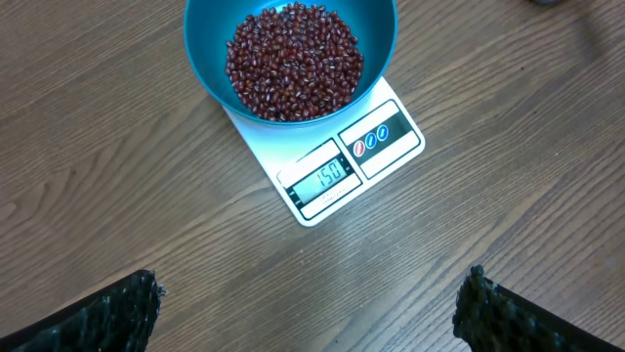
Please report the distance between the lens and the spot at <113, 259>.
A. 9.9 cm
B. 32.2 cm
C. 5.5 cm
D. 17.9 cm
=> B. 32.2 cm
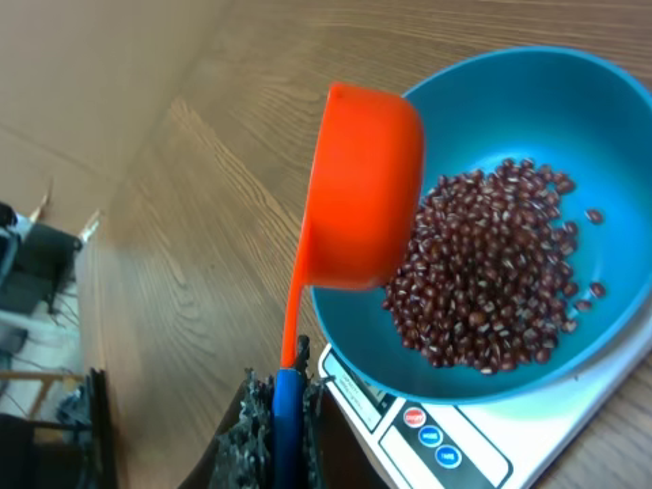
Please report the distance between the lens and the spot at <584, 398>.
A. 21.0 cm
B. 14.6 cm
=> A. 21.0 cm
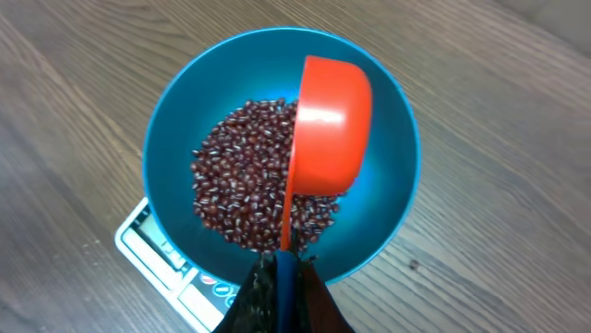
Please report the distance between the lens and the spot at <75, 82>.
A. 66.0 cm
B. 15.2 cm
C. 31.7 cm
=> C. 31.7 cm
